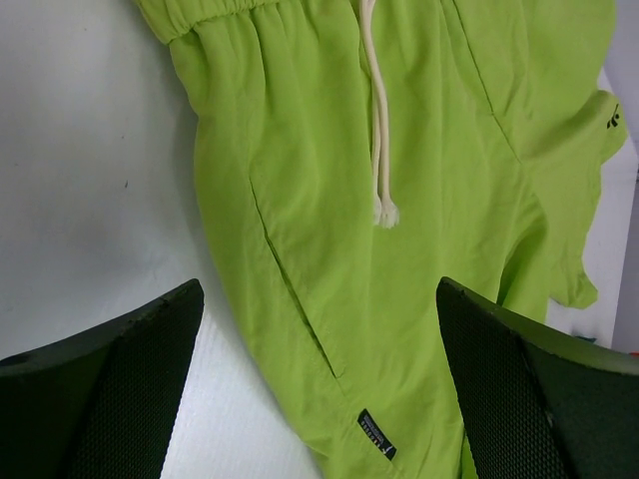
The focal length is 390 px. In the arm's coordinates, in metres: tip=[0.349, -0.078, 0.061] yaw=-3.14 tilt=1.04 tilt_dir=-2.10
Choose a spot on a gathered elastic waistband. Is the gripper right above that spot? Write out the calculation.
Gathered elastic waistband: pixel (172, 19)
Going straight down, the gripper lands at: (317, 286)
Offset right in the picture: about -0.058 m
Offset up in the picture: about 0.077 m
Picture right, in the arm's axes = (cos(yaw), sin(yaw)) = (cos(-3.14), sin(-3.14)) = (-1.000, -0.002)
Picture up, in the arm's axes = (-sin(yaw), cos(yaw)) = (0.002, -1.000)
Move = offset right * picture right + offset up * picture up = -0.058 * (-1.000, -0.002) + 0.077 * (0.002, -1.000) = (0.058, -0.077) m
New position = tip + move = (0.349, -0.078) + (0.058, -0.077) = (0.407, -0.155) m
Length of the move = sqrt(0.058^2 + (-0.077)^2) = 0.096 m
Lined up (within 0.02 m)? 0.096 >= 0.02, so no
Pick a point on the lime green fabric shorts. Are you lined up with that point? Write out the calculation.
Lime green fabric shorts: pixel (502, 134)
Going straight down, the gripper lands at: (317, 286)
Offset right in the picture: about 0.144 m
Offset up in the picture: about 0.078 m
Picture right, in the arm's axes = (cos(yaw), sin(yaw)) = (cos(-3.14), sin(-3.14)) = (-1.000, -0.002)
Picture up, in the arm's axes = (-sin(yaw), cos(yaw)) = (0.002, -1.000)
Move = offset right * picture right + offset up * picture up = 0.144 * (-1.000, -0.002) + 0.078 * (0.002, -1.000) = (-0.144, -0.078) m
New position = tip + move = (0.349, -0.078) + (-0.144, -0.078) = (0.205, -0.156) m
Length of the move = sqrt((-0.144)^2 + (-0.078)^2) = 0.164 m
Lined up (within 0.02 m)? 0.164 >= 0.02, so no
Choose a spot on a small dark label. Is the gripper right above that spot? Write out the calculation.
Small dark label: pixel (364, 419)
Going straight down, the gripper lands at: (317, 286)
Offset right in the picture: about 0.032 m
Offset up in the picture: about -0.065 m
Picture right, in the arm's axes = (cos(yaw), sin(yaw)) = (cos(-3.14), sin(-3.14)) = (-1.000, -0.002)
Picture up, in the arm's axes = (-sin(yaw), cos(yaw)) = (0.002, -1.000)
Move = offset right * picture right + offset up * picture up = 0.032 * (-1.000, -0.002) + (-0.065) * (0.002, -1.000) = (-0.032, 0.065) m
New position = tip + move = (0.349, -0.078) + (-0.032, 0.065) = (0.317, -0.013) m
Length of the move = sqrt((-0.032)^2 + 0.065^2) = 0.072 m
Lined up (within 0.02 m)? 0.072 >= 0.02, so no
